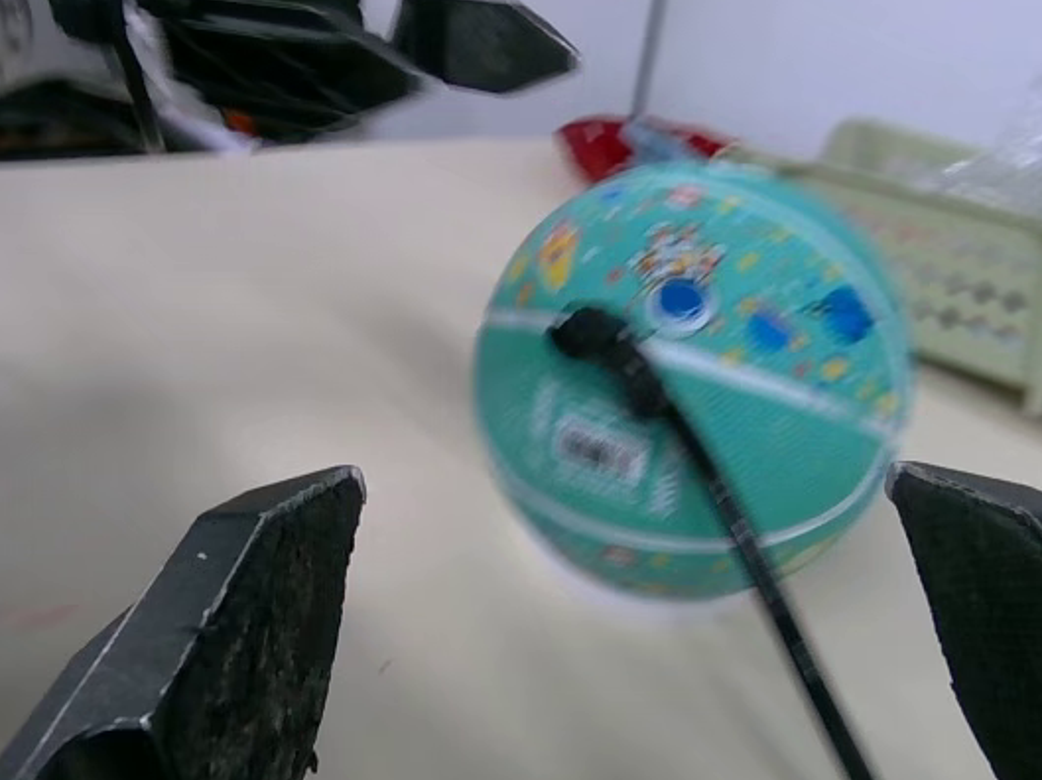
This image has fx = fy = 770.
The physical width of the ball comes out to 15.4 cm.
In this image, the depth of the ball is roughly 24.3 cm.
